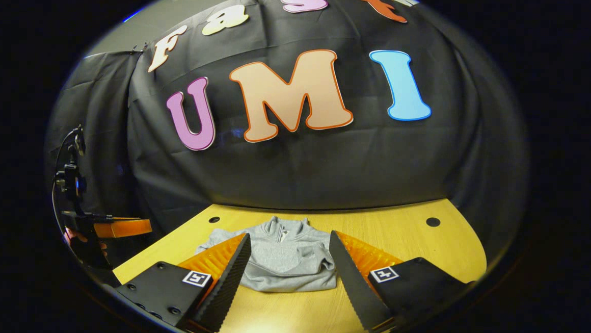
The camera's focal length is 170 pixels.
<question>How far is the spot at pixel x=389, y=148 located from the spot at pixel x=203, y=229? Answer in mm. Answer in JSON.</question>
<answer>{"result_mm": 786}</answer>
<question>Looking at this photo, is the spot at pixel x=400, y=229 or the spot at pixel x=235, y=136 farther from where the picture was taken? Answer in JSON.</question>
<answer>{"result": "spot at pixel x=235, y=136"}</answer>
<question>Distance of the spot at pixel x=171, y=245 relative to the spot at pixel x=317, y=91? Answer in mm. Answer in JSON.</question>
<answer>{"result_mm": 844}</answer>
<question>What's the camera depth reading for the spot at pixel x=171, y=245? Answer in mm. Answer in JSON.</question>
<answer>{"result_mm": 437}</answer>
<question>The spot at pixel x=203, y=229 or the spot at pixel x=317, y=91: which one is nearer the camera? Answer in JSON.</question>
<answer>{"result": "spot at pixel x=317, y=91"}</answer>
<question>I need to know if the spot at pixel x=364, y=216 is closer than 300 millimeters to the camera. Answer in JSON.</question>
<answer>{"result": false}</answer>
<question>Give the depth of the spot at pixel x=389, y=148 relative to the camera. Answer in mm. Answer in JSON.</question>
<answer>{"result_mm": 487}</answer>
